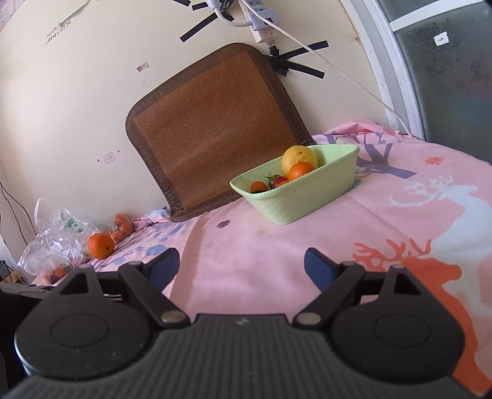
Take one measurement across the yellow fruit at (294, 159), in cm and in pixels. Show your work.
True size ≈ 6.1 cm
Endpoints: (281, 163), (315, 154)
Size in the image = √((315 - 281)² + (163 - 154)²) = 35 px
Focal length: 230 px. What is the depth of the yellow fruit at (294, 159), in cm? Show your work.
Depth = focal length × true size / size in the image = 230 × 6.1 / 35 = 40.1 cm
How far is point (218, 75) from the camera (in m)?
0.48
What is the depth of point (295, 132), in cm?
51.5
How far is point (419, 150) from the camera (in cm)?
29.5
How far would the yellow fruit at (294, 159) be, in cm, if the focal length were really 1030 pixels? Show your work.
Depth = focal length × true size / size in the image = 1030 × 6.1 / 35 = 179.5 cm
